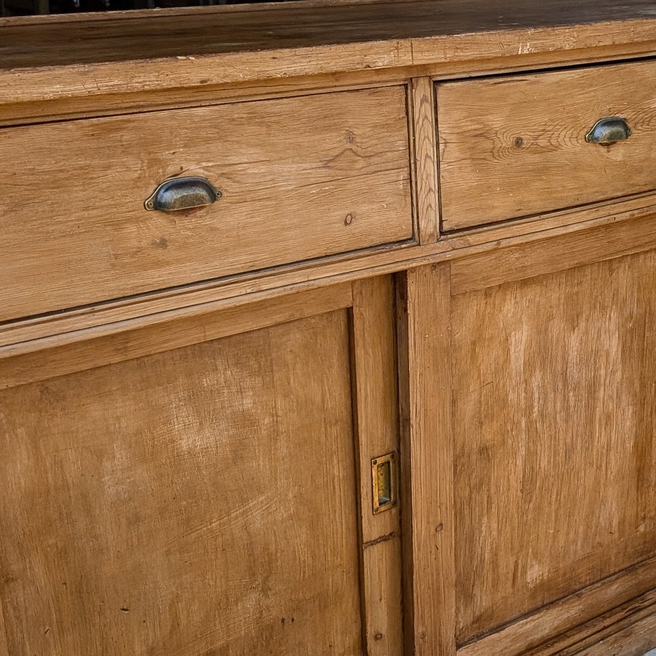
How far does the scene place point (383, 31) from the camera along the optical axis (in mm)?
1511

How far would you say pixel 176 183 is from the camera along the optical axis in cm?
130

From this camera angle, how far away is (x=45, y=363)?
1324 millimetres

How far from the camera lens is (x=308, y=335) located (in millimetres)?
1530

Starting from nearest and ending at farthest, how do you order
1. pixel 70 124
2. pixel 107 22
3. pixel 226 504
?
pixel 70 124, pixel 226 504, pixel 107 22

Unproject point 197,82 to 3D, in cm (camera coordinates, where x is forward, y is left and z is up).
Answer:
(127, 15, 27)

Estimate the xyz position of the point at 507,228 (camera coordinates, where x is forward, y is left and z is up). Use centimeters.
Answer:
(160, -26, 14)

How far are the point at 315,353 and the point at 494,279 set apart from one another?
1.00 ft

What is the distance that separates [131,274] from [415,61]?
0.45 m

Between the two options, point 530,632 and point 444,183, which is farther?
point 530,632

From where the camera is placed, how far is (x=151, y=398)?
4.65 feet

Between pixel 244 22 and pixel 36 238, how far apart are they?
2.24 feet

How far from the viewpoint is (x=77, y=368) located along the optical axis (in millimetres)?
1350

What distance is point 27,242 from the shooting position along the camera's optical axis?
1225 millimetres

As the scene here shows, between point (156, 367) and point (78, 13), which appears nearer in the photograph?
point (156, 367)

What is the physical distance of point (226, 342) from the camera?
1.46 meters

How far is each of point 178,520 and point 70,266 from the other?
1.29 feet

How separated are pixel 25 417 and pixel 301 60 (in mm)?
531

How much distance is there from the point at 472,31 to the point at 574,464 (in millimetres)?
748

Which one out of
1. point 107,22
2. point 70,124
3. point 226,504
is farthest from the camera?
point 107,22

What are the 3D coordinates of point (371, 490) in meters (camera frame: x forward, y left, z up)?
(1.63, -0.06, -0.23)

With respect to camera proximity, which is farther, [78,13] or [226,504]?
[78,13]

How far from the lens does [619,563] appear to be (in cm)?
196
